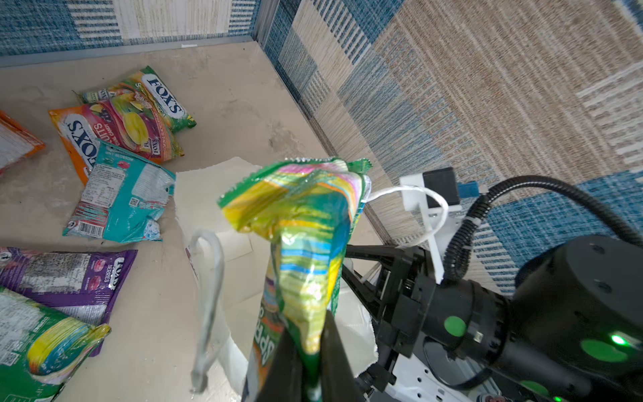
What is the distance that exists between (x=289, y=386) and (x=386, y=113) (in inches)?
21.66

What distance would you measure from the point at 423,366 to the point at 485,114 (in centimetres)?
40.9

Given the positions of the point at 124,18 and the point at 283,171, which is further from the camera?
the point at 124,18

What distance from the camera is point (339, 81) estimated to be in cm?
58.0

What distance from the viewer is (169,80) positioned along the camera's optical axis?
0.51m

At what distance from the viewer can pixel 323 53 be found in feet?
1.90

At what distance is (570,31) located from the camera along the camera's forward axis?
29.3 centimetres

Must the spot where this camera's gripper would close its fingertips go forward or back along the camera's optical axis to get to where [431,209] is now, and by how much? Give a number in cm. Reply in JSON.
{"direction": "forward", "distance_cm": 10.0}

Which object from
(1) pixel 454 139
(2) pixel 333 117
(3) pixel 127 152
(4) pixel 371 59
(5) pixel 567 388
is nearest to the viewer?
(5) pixel 567 388

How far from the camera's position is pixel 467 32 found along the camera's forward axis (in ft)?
1.19

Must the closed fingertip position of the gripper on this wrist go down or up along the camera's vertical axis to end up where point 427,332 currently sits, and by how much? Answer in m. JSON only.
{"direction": "down", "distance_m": 0.059}

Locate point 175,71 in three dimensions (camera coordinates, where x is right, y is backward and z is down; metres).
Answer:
(-0.307, -0.519, -0.265)

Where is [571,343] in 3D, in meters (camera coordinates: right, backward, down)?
(0.155, -0.133, 0.082)

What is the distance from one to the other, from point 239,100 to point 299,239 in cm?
58.2

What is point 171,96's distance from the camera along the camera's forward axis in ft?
1.52

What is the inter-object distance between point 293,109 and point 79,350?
0.60 meters

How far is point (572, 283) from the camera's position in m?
0.13

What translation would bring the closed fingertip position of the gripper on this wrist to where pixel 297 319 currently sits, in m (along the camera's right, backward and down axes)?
(-0.003, 0.026, -0.016)

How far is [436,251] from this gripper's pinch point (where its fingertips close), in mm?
145

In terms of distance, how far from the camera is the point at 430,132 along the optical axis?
46.9 centimetres

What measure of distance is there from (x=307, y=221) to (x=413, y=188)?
159 millimetres

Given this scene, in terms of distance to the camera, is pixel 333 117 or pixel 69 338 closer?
pixel 69 338

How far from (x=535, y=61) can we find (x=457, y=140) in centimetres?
14.5

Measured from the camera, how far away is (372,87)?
0.52m

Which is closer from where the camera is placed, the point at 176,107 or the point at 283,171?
the point at 283,171

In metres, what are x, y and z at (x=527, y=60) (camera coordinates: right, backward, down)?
(0.323, -0.330, -0.184)

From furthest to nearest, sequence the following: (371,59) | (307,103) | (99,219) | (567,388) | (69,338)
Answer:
1. (307,103)
2. (371,59)
3. (99,219)
4. (69,338)
5. (567,388)
